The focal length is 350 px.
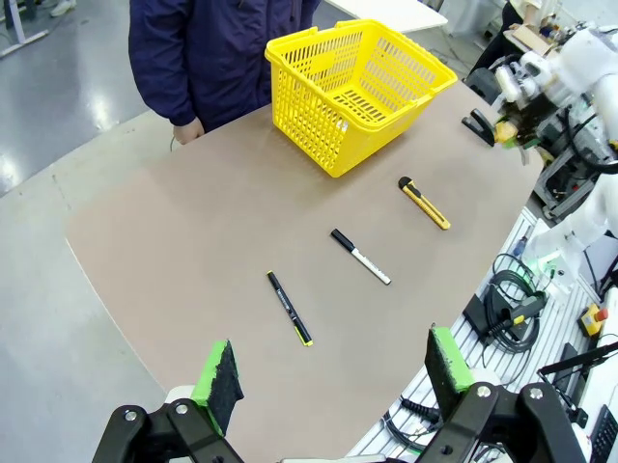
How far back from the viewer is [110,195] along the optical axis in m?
0.557

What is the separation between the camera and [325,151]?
629mm

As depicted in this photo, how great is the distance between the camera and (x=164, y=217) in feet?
1.847

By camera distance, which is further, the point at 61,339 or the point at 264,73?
the point at 61,339

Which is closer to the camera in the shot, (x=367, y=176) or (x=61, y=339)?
(x=367, y=176)

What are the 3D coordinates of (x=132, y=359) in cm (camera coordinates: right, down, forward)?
(-68.7, 49.4, 119.9)

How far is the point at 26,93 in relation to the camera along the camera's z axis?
5.470ft

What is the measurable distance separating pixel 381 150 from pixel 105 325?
48.35 inches

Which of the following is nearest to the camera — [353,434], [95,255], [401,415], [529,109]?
[353,434]

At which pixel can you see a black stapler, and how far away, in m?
(479, 126), 0.894 m

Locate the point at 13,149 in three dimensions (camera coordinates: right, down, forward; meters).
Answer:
(-1.711, -0.495, 1.470)

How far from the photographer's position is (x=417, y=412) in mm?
631

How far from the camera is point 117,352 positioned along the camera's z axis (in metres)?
1.194

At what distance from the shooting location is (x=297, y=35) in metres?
0.585

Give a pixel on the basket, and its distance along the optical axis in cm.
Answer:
(320, 117), 57.2 cm

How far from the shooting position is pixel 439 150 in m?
0.813

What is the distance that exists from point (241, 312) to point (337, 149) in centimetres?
31.8

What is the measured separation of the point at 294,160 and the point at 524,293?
74.0 cm

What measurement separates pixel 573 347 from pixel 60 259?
1977 millimetres
